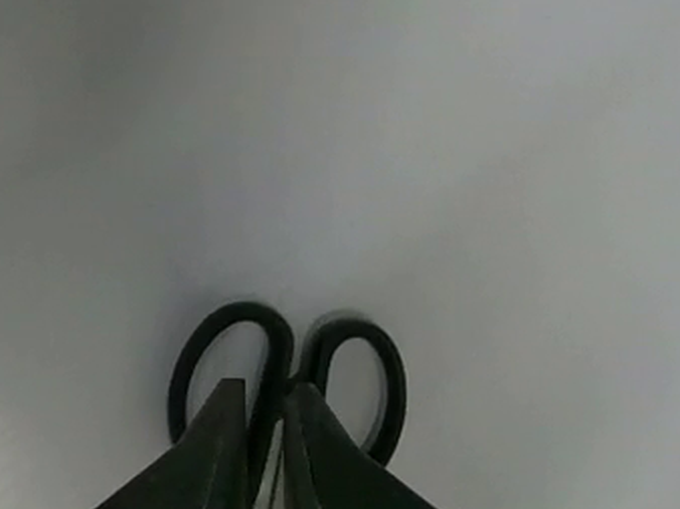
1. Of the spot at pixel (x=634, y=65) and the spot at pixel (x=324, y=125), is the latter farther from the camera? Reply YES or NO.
NO.
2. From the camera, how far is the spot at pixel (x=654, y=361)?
Maybe 25.0 cm.
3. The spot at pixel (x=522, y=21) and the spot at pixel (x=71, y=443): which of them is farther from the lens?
My answer is the spot at pixel (x=522, y=21).
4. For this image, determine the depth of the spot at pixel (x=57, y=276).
18.8 cm.
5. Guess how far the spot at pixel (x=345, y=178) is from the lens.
21.2 cm or so.
